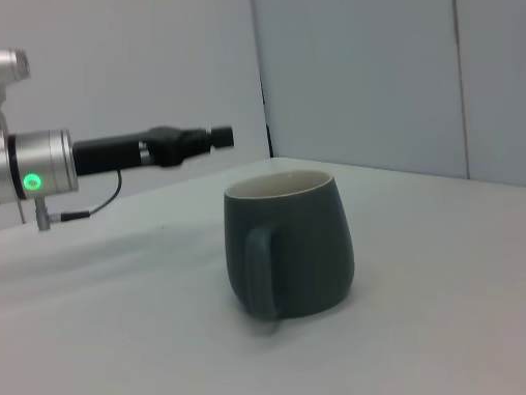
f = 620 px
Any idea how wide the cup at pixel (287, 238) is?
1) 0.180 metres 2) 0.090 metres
2
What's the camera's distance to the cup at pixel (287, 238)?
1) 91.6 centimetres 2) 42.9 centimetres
2
